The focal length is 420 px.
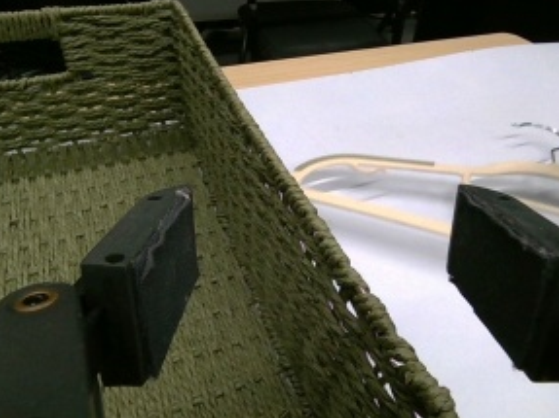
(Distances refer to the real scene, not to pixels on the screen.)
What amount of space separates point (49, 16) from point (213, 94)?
0.484 feet

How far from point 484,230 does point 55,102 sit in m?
0.36

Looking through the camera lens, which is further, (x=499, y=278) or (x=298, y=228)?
(x=298, y=228)

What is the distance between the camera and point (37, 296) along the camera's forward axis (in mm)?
73

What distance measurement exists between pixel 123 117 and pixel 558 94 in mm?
515

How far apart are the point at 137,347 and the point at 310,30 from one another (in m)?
1.18

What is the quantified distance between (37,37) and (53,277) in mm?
177

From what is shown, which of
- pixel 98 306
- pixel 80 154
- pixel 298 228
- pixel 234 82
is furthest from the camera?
pixel 234 82

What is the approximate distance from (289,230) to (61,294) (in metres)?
0.12

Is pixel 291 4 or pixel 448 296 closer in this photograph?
pixel 448 296

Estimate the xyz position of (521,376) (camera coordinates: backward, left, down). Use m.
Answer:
(-0.243, -0.144, 0.100)

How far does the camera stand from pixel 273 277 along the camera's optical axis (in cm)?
22.5

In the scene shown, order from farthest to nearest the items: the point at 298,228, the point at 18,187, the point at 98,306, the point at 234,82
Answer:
1. the point at 234,82
2. the point at 18,187
3. the point at 298,228
4. the point at 98,306

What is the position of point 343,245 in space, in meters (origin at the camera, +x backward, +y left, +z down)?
(-0.313, -0.048, 0.028)

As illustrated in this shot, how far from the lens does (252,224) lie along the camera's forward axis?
0.790ft

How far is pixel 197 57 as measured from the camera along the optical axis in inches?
11.54

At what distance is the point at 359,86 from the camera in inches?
19.76

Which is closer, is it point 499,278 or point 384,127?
point 499,278

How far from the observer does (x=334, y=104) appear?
18.41 inches

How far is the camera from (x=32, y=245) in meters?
0.30

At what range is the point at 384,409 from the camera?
0.14 metres

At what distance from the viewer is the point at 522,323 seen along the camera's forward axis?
0.08 meters

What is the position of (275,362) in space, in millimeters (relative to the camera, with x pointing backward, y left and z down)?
(-239, 2, 87)
